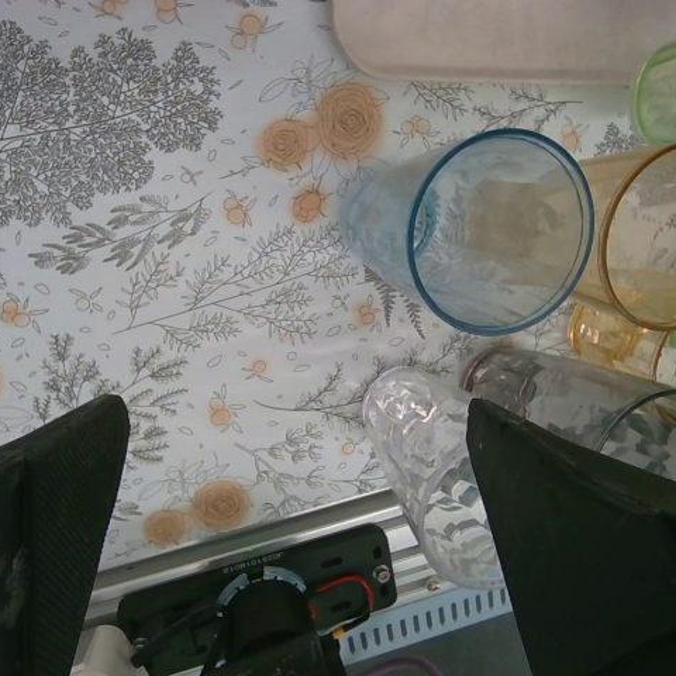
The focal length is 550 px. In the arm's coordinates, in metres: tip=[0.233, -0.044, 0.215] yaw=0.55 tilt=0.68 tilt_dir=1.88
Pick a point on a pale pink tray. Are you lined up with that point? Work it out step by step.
Pale pink tray: at (531, 41)
Going straight down, the gripper lands at: (236, 299)
Gap right in the picture ≈ 0.187 m
Gap up in the picture ≈ 0.158 m
Picture right, in the arm's axes = (cos(yaw), sin(yaw)) = (cos(0.55), sin(0.55)) = (0.853, 0.523)
Picture up, in the arm's axes = (-sin(yaw), cos(yaw)) = (-0.523, 0.853)
Move = gap right × picture right + gap up × picture up = 0.187 × (0.853, 0.523) + 0.158 × (-0.523, 0.853) = (0.077, 0.233) m
New position = tip + move = (0.233, -0.044) + (0.077, 0.233) = (0.310, 0.189) m
Distance to move = √(0.077² + 0.233²) = 0.245 m
Lined up (within 0.02 m)? 0.245 ≥ 0.02, so no
